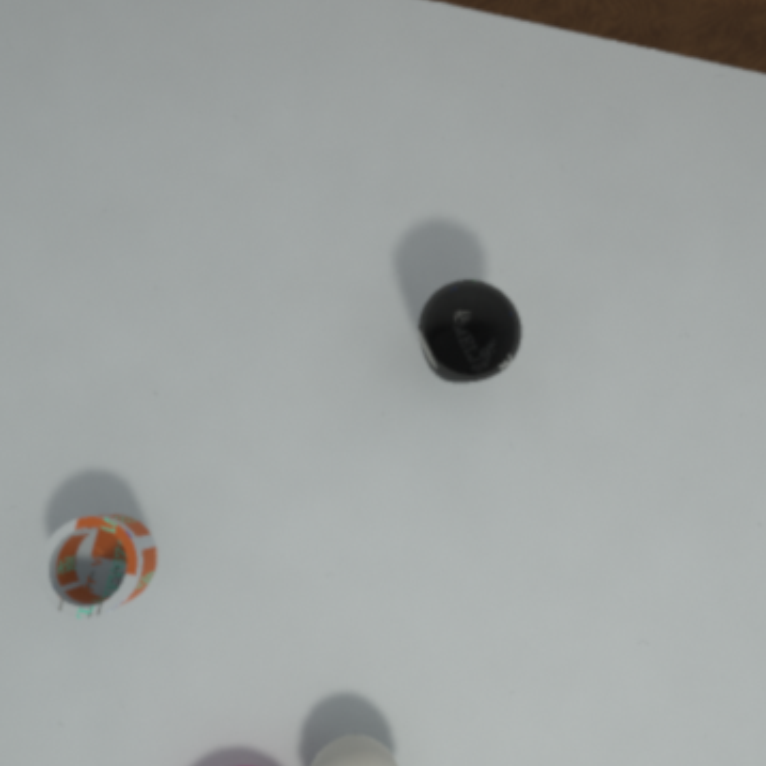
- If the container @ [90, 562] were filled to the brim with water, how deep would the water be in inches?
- Roughly 1.2 inches.
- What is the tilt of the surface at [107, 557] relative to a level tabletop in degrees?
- Roughly 0°.
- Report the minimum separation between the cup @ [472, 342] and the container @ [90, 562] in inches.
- Roughly 6.1 inches.
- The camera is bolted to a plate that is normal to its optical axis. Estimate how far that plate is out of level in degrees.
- Roughly 8°.
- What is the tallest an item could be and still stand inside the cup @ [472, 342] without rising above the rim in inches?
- Roughly 2.3 inches.
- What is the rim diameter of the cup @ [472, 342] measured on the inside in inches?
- Roughly 1.6 inches.
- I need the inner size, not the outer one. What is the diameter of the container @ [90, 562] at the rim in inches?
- Roughly 1.3 inches.
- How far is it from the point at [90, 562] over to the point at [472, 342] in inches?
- Roughly 8.5 inches.
